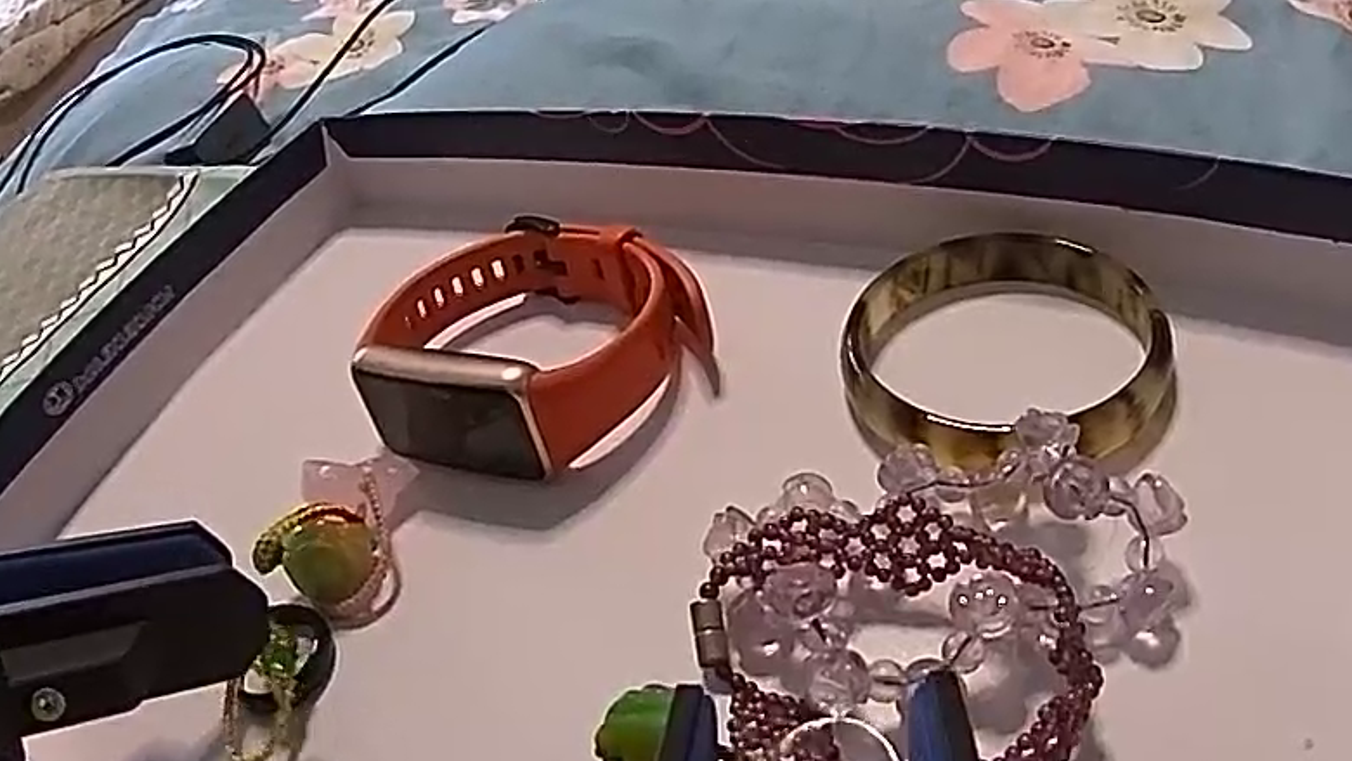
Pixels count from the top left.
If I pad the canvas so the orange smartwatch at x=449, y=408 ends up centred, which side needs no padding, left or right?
Right.

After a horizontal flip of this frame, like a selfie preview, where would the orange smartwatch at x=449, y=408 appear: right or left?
Right.

